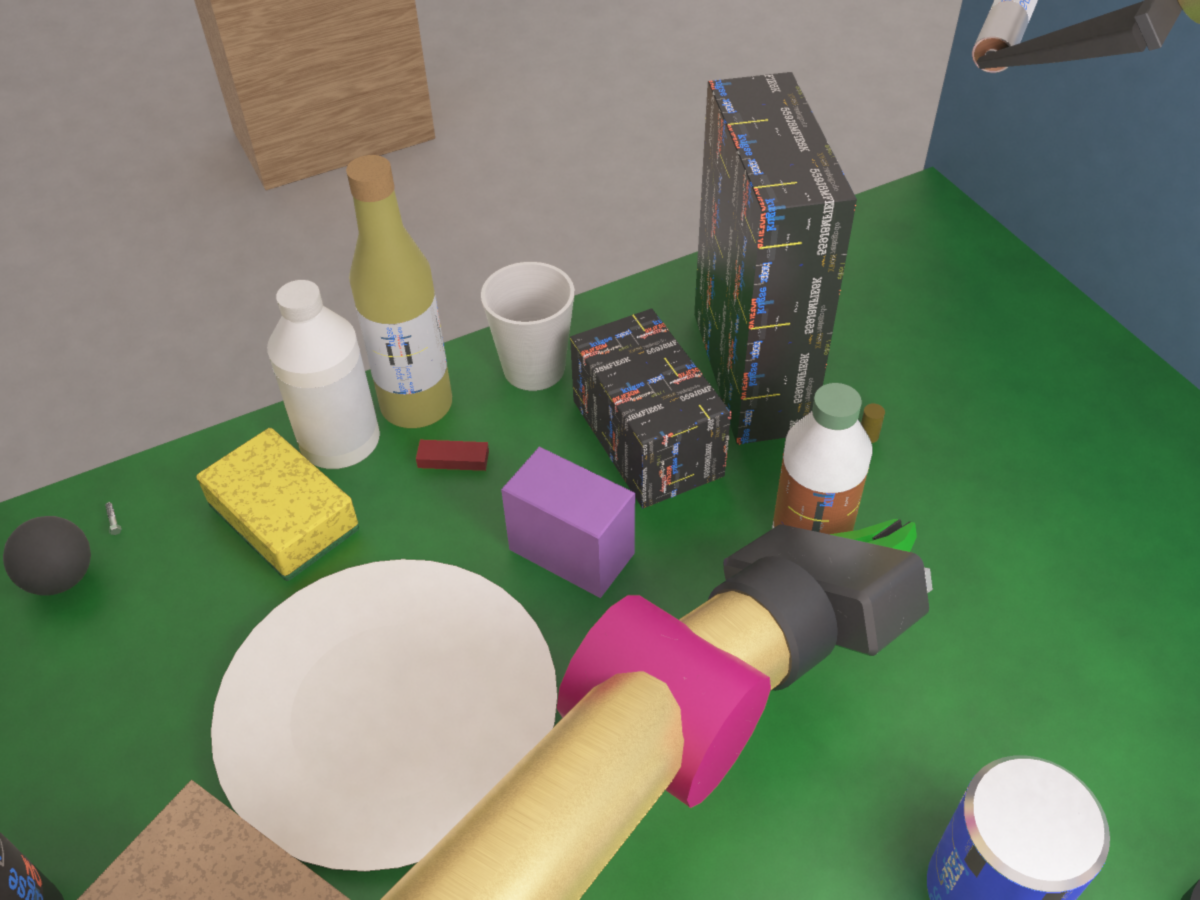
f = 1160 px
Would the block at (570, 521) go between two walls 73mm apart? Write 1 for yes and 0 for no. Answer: 0
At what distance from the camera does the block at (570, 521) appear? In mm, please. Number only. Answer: 783
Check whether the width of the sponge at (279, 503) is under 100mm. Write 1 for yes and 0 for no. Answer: 1
